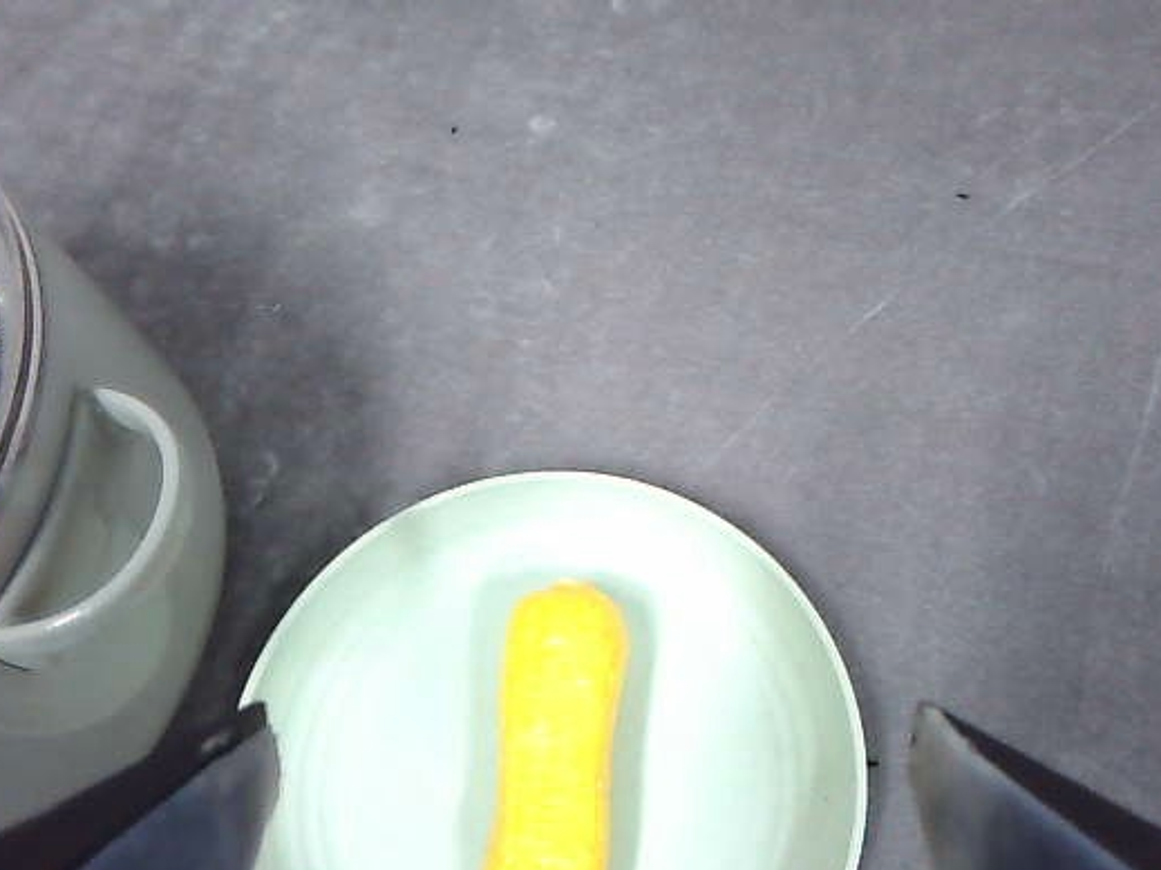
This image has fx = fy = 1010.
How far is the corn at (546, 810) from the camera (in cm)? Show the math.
Real size ≈ 3.4 cm
Opposite edges: (495, 806), (608, 817)
Size in pixels = √((608 - 495)² + (817 - 806)²) = 114 px
Depth = focal length · real size / size in pixels = 1010 · 3.4 / 114 = 30.1 cm
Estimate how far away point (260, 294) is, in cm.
42.9
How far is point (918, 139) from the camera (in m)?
0.44
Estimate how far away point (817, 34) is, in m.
0.47
